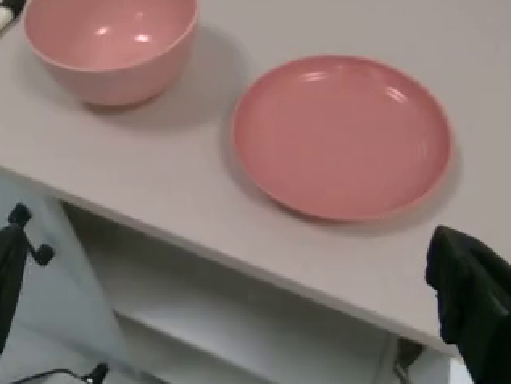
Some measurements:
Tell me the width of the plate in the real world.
16.6 cm
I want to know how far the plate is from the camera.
42.3 cm
